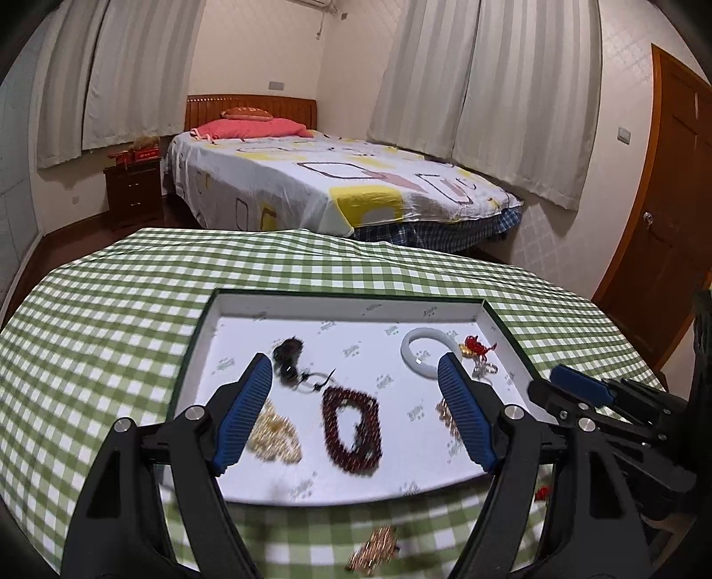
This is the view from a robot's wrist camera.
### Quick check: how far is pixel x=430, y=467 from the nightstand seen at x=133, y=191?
Straight line: 217.9 centimeters.

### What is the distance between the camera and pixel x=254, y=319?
Approximately 28.6 centimeters.

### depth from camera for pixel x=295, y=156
Approximately 86.3 centimeters.

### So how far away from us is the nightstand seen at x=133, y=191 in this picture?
Roughly 137.2 centimeters.

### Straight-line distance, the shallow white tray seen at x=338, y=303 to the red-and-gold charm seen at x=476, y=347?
That's roughly 16.4 centimeters.

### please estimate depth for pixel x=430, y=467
Maybe 17.6 centimeters.

